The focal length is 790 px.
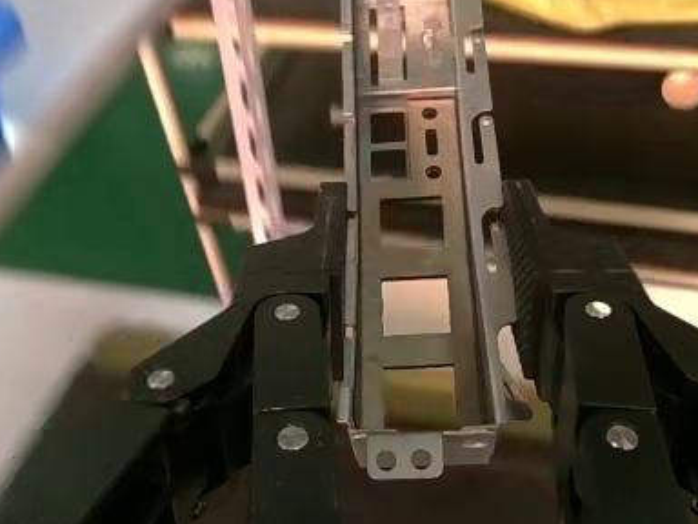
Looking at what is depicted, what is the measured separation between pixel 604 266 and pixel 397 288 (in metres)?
0.047

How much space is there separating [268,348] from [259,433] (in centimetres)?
1.8

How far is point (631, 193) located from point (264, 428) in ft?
4.183

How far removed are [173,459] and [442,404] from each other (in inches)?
2.52

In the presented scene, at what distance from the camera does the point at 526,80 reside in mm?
1545

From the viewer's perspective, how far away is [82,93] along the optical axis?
13.67 inches

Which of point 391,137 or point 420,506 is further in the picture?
point 420,506

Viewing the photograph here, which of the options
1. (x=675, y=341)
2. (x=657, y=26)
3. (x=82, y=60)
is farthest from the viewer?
(x=657, y=26)

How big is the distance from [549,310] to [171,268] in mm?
1822

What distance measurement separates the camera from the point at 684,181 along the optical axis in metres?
1.302

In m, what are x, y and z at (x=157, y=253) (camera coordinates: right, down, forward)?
(-0.456, -0.022, 1.917)

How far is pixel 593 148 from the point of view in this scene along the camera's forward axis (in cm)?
135.8

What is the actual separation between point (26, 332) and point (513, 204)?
65.0 cm

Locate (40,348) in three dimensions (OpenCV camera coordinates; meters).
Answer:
(-0.268, 0.074, 0.707)

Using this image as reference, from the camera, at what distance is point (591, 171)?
1.314 m

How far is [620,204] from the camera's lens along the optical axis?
47.07 inches

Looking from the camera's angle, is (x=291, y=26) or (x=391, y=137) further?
(x=291, y=26)

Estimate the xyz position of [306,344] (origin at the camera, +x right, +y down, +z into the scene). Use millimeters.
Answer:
(-6, 12, 114)

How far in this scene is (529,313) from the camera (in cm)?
13.5

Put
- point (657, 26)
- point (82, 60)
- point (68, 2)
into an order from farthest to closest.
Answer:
point (657, 26), point (68, 2), point (82, 60)

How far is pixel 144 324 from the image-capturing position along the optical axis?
726 millimetres

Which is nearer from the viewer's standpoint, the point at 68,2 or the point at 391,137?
the point at 391,137

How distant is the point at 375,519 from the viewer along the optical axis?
50.6cm
